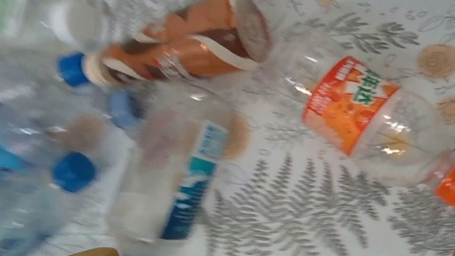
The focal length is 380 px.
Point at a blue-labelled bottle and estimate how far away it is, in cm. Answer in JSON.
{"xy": [181, 141], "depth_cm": 27.4}
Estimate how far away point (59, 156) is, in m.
0.332
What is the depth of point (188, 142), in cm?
27.1
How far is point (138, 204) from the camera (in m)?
0.266
